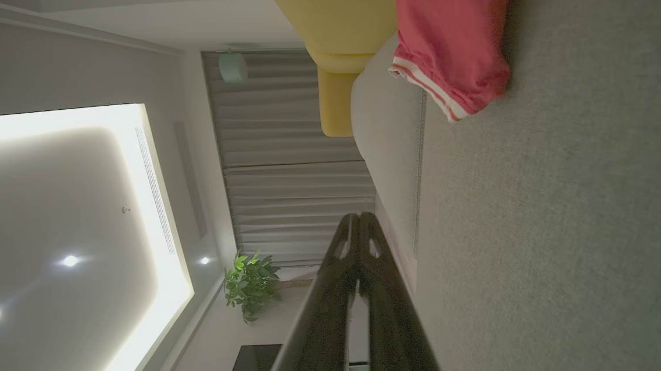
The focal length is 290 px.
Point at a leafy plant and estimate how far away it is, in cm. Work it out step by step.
Pixel: (251, 279)
Endpoints: (227, 302), (272, 266)
Apparent size = sqrt((272 - 227)^2 + (302 - 266)^2) = 58 px
Physical size ≈ 69.5 cm
Distance = focal length * physical size / apparent size = 290 * 69.5 / 58 = 347.5 cm
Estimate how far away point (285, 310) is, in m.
3.42
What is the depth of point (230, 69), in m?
2.93
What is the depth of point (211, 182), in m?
3.76
